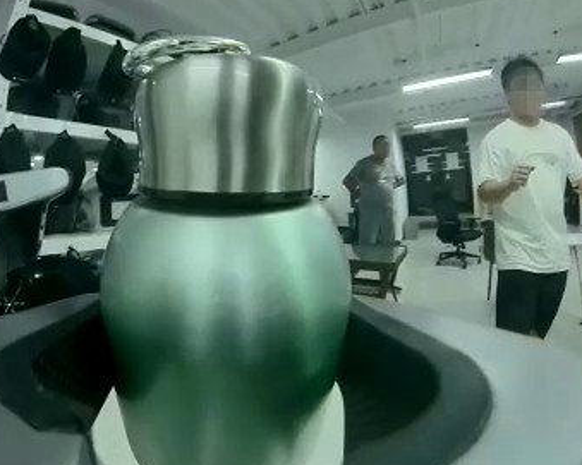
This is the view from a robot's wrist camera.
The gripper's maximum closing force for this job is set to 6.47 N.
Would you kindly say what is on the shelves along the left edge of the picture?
Several dark, bag-like items are on the shelves.
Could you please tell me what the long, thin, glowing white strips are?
They are ceiling lights.
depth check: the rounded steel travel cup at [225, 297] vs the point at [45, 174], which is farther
The point at [45, 174].
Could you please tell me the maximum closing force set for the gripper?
6.47 N
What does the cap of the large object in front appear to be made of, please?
It appears to be made of brushed metal.
